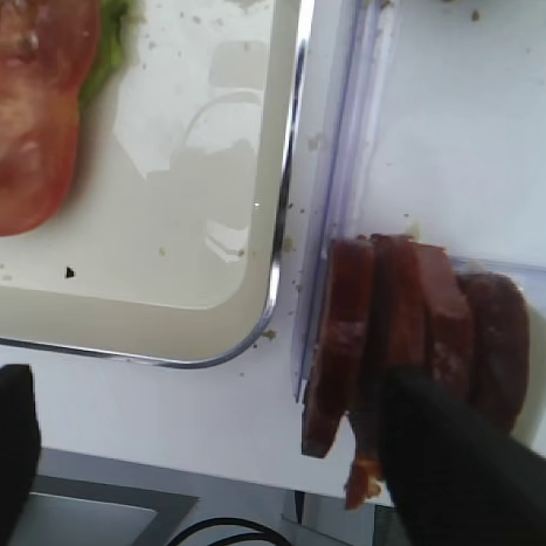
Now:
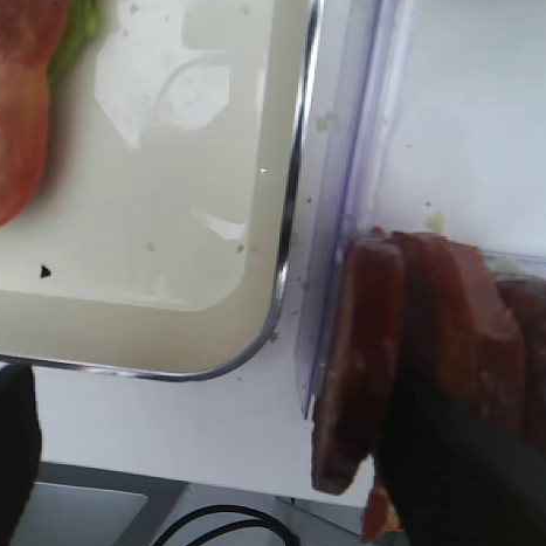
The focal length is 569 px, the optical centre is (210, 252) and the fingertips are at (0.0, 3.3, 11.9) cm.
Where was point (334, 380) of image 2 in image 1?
[317, 350]
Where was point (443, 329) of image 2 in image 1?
[404, 307]
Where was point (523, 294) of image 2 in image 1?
[478, 284]
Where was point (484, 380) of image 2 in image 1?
[437, 350]
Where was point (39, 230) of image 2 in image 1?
[65, 236]
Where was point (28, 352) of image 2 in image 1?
[52, 340]
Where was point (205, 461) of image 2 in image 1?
[208, 447]
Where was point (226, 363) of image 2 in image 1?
[227, 351]
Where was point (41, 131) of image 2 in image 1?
[71, 147]
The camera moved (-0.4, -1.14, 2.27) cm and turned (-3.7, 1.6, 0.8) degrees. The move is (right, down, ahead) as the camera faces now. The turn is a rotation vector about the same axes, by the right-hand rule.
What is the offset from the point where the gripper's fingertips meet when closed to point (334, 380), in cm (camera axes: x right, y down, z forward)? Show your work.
Match in image 1: (317, 350)
Lens distortion: small
With the camera's turn undone = (317, 350) rotated by (3.7, -1.6, -0.8) degrees = (301, 311)
Shift in y = 311 - 380 = -69 px
Pixels from centre = 311 - 252 = 59 px
Depth = (focal length * move down - pixels from centre * move ahead) / shift = (569 * (-1.14) - 59 * 2.27) / (-69) = (-648.66 - 133.93) / (-69) = -782.59 / (-69) = 11.3 cm
Right of the camera = (x - centre x) * depth / focal length = (334 - 210) * 11.3 / 569 = 2.5 cm
Down from the camera = (y - centre y) * depth / focal length = (380 - 252) * 11.3 / 569 = 2.5 cm
Offset = (right, down, depth) - fingertips = (2.5, 2.5, 11.3) - (0.0, 3.3, 11.9) = (2.5, -0.8, -0.6) cm
Would the fingertips close on that exact spot? maybe
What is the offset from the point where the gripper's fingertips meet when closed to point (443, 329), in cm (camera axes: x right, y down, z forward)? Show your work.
Match in image 1: (404, 307)
Lens distortion: small
With the camera's turn undone = (404, 307) rotated by (3.7, -1.6, -0.8) degrees = (386, 267)
Shift in y = 267 - 329 = -62 px
Pixels from centre = 267 - 252 = 15 px
Depth = (focal length * move down - pixels from centre * move ahead) / shift = (569 * (-1.14) - 15 * 2.27) / (-62) = (-648.66 - 34.05) / (-62) = -682.71 / (-62) = 11.0 cm
Right of the camera = (x - centre x) * depth / focal length = (443 - 210) * 11.0 / 569 = 4.5 cm
Down from the camera = (y - centre y) * depth / focal length = (329 - 252) * 11.0 / 569 = 1.5 cm
Offset = (right, down, depth) - fingertips = (4.5, 1.5, 11.0) - (0.0, 3.3, 11.9) = (4.5, -1.8, -0.9) cm
Would the fingertips close on that exact spot? no
